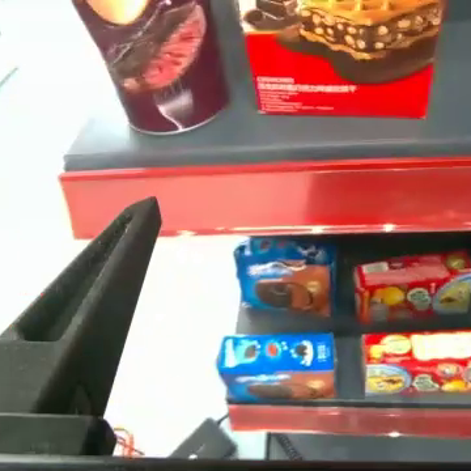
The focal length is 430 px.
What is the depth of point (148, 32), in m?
0.20
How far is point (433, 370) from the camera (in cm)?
46.5
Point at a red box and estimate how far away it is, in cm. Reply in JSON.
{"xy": [420, 361], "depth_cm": 45.2}
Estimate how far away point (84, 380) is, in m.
0.08
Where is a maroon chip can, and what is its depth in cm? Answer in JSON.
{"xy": [153, 34], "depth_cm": 19.9}
